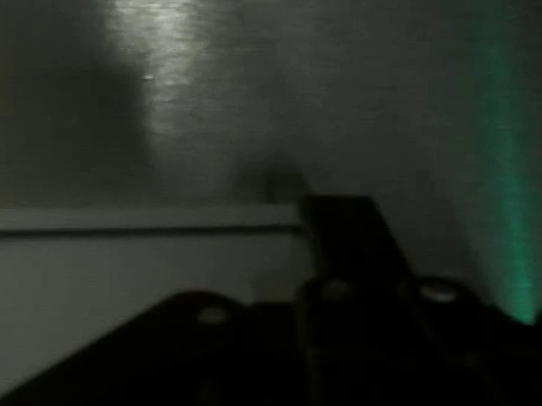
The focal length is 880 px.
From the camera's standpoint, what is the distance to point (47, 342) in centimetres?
15.8

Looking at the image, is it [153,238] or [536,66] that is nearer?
[153,238]

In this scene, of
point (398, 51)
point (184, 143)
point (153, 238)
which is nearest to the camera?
point (153, 238)

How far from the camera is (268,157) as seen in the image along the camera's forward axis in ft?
0.67

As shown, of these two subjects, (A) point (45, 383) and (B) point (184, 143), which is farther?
(B) point (184, 143)

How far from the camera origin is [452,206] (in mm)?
206

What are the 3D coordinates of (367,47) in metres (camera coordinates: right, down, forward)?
(0.025, -0.041, 0.233)

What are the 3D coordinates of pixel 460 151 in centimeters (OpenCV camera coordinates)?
(4.5, -1.2, 21.7)

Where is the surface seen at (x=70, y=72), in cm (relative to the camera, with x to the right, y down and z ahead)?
(-4.8, -3.1, 20.4)

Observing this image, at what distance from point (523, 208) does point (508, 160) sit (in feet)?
0.05

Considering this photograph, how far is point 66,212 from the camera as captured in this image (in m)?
0.17

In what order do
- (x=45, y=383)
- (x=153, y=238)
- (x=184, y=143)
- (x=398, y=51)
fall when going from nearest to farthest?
(x=45, y=383) < (x=153, y=238) < (x=184, y=143) < (x=398, y=51)

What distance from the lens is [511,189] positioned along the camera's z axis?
0.21 metres

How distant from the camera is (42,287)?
6.46 inches

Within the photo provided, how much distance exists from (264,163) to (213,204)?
18 mm

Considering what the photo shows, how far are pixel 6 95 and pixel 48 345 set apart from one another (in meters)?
0.07

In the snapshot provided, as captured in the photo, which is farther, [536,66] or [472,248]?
[536,66]

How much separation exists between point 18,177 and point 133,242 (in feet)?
0.10

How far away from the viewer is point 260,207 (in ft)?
0.62

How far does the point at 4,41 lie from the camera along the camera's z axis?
8.06 inches

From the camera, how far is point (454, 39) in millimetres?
242

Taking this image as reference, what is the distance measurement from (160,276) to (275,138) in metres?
0.05
